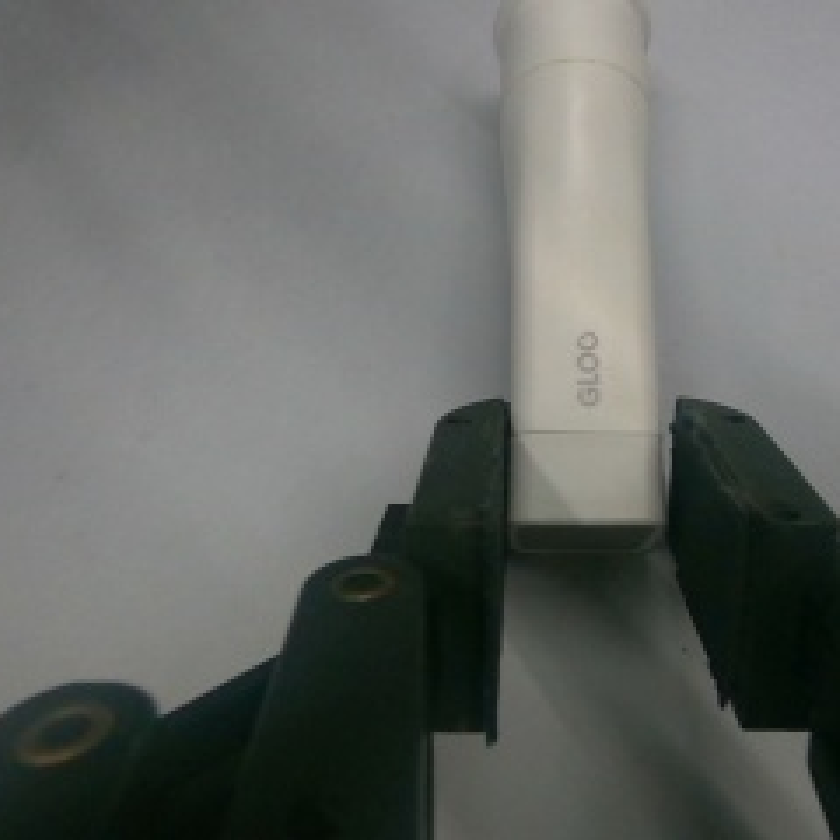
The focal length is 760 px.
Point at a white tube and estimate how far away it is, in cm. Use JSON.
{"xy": [582, 299], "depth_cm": 8.9}
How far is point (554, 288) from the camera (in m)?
0.089
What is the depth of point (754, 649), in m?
0.071
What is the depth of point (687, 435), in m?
0.085
